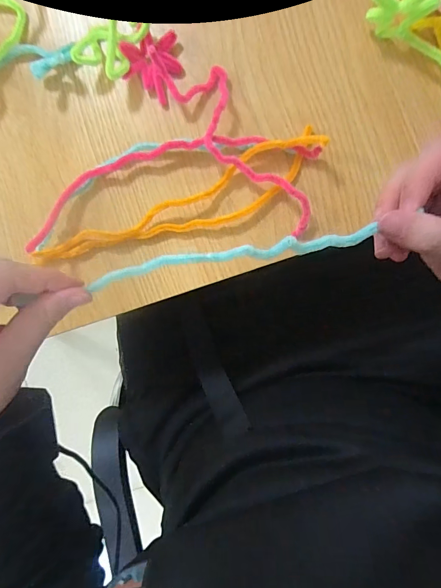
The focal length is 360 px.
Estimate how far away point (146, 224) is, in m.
0.298
